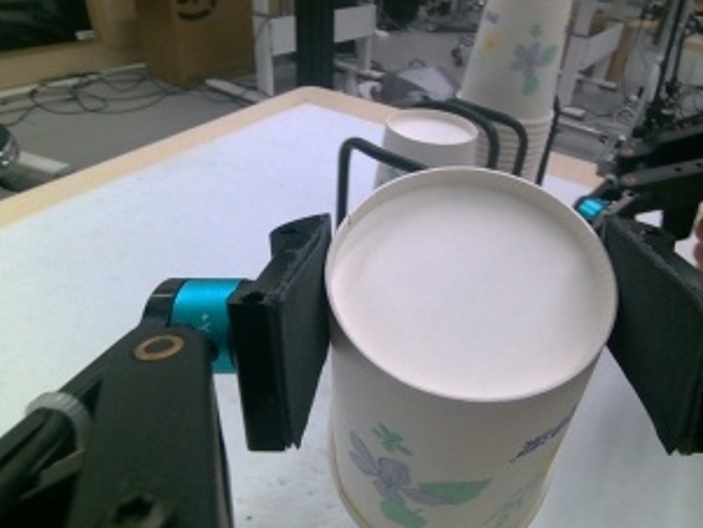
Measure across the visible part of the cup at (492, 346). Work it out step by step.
Real size ≈ 4.5 cm
Edges: (332, 346), (603, 346)
Size in pixels = 603 − 332 = 271 px
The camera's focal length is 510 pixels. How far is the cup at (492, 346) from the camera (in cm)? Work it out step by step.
Depth = focal length × real size ÷ size in pixels = 510 × 4.5 ÷ 271 = 8.5 cm
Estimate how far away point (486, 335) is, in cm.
8.3
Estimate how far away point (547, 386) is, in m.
0.076
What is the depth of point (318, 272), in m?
0.090
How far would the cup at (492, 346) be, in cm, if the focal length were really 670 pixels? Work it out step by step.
Depth = focal length × real size ÷ size in pixels = 670 × 4.5 ÷ 271 = 11.1 cm
